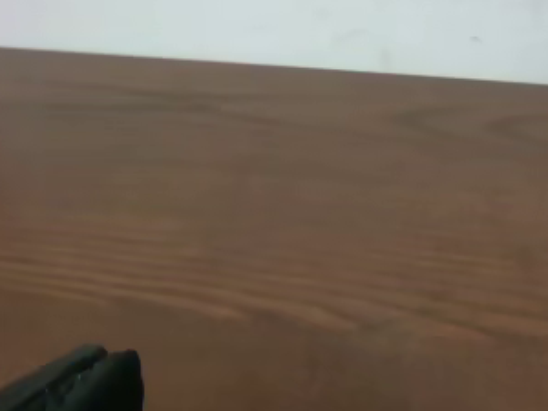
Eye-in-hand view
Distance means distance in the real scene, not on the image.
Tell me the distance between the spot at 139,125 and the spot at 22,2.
Roughly 9.8 in.
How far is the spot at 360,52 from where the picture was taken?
Close to 23.7 in.
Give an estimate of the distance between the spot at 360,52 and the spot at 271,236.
Roughly 11.2 in.
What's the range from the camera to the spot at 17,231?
About 16.9 in from the camera.
